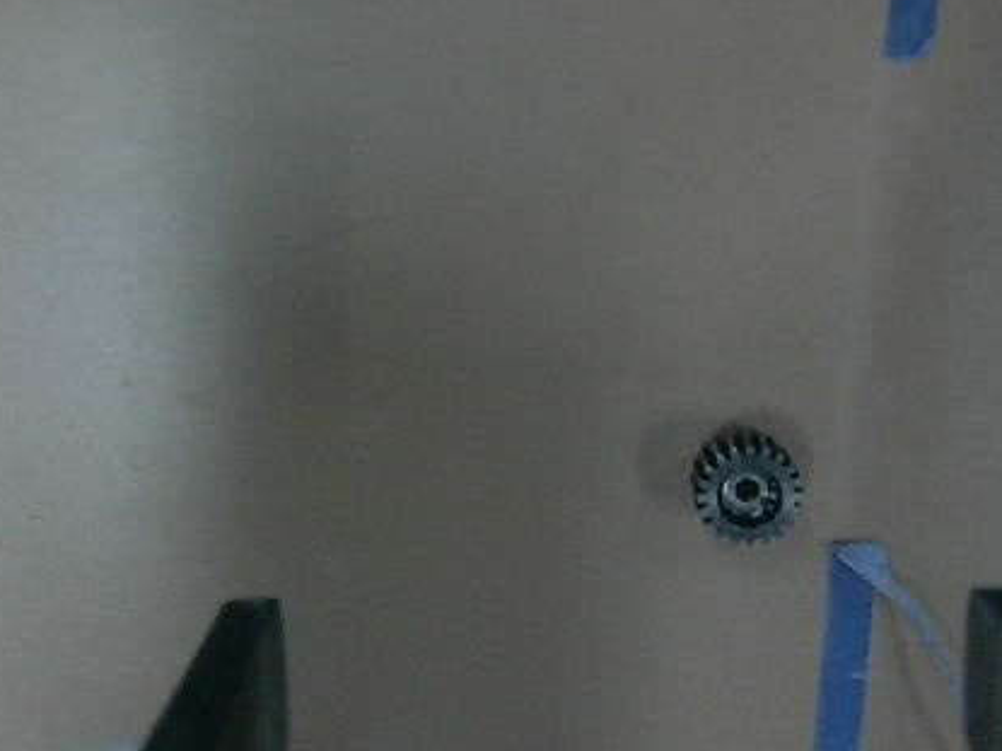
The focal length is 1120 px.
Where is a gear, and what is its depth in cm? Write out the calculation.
Location: (747, 479)
Endpoints: (691, 486), (802, 486)
Size in pixels = 802 - 691 = 111 px
Actual size ≈ 2.3 cm
Depth = focal length * actual size / size in pixels = 1120 * 2.3 / 111 = 23.2 cm
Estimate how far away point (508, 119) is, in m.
0.23
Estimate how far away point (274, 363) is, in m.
0.23
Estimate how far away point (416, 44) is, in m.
0.23
